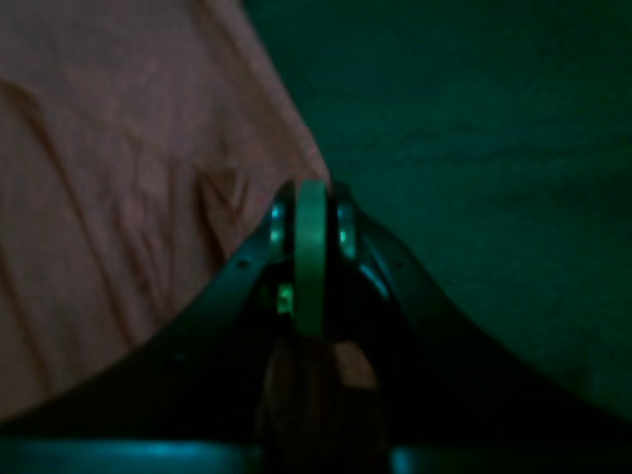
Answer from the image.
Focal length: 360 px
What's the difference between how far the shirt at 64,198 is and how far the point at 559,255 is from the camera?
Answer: 4.5 centimetres
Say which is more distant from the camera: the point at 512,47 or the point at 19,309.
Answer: the point at 19,309
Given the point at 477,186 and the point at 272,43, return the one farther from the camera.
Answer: the point at 272,43
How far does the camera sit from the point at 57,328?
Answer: 15.6 centimetres
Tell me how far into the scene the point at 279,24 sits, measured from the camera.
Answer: 14.6 centimetres
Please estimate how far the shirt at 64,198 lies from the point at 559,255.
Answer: 19.8 centimetres
